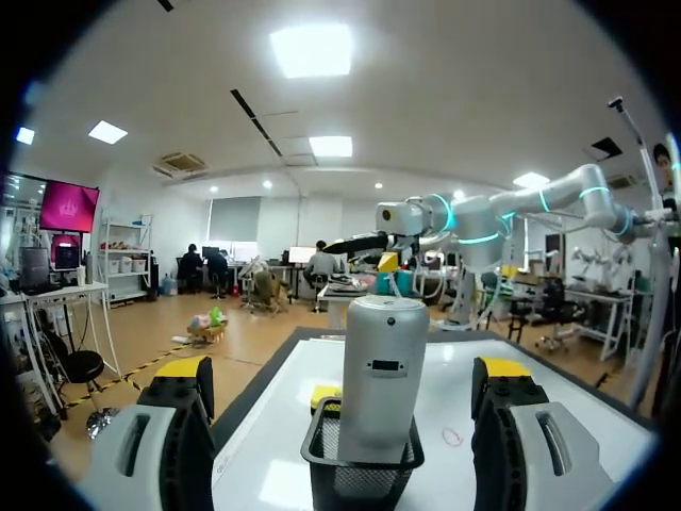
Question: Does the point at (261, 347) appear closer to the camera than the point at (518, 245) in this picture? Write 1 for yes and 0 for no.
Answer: 1

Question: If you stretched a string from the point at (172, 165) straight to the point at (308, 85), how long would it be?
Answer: approx. 307 cm

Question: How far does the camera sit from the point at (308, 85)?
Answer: approx. 165 cm

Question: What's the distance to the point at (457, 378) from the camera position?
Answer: approx. 37 cm

